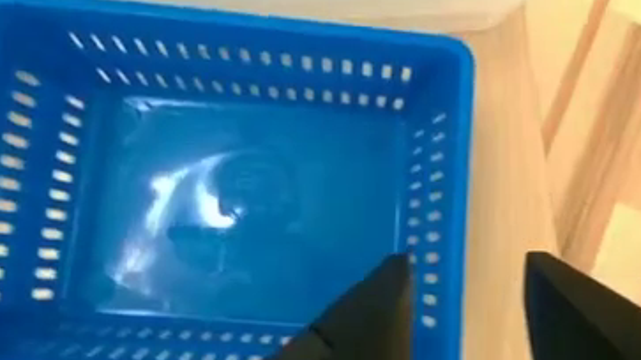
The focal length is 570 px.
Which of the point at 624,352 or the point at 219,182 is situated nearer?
the point at 624,352

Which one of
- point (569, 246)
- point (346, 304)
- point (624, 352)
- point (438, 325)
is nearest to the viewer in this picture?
point (624, 352)

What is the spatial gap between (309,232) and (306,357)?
0.165 metres

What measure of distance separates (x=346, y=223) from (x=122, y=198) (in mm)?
88

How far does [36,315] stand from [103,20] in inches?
4.05

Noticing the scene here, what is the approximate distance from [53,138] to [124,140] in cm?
2.7

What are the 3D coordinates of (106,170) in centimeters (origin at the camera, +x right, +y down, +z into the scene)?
(-8.2, -0.4, 24.0)

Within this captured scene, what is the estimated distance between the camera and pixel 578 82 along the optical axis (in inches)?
11.51

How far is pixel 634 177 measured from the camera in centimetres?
28.3

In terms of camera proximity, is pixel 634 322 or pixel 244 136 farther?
pixel 244 136

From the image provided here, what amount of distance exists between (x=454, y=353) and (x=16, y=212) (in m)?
0.150

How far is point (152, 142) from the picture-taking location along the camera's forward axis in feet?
0.795

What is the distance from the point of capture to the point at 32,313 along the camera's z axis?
211 mm

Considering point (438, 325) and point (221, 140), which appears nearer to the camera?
point (438, 325)

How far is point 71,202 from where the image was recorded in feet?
0.761

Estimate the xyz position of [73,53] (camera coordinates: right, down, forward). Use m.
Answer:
(-0.083, -0.043, 0.212)

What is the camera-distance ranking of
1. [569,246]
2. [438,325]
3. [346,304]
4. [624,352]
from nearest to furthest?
[624,352]
[346,304]
[438,325]
[569,246]

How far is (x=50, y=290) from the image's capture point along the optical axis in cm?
22.1

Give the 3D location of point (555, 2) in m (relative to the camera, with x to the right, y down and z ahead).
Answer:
(0.130, -0.099, 0.300)

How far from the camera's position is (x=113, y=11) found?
18.3 cm

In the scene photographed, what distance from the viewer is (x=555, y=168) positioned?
0.933ft

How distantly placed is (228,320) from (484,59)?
0.510 ft

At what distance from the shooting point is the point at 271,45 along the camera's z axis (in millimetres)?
196
